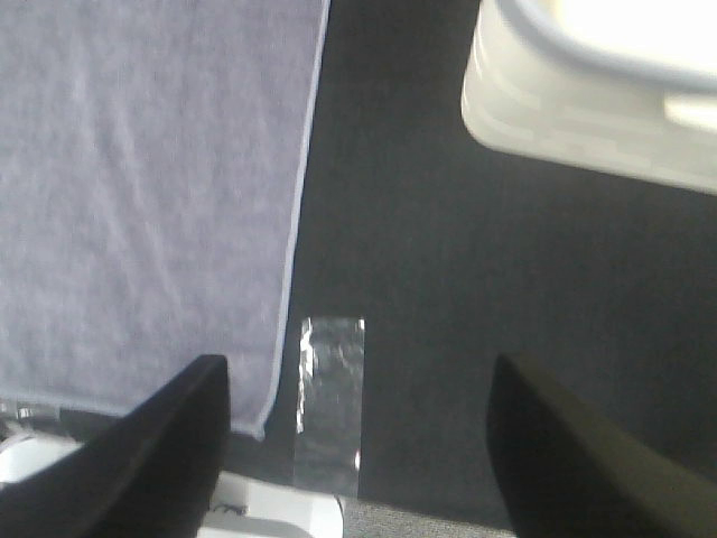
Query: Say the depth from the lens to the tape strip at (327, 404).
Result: Depth: 38.8cm.
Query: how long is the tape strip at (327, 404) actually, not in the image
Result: About 11.6cm, I think.
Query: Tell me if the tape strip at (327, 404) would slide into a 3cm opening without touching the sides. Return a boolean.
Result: False
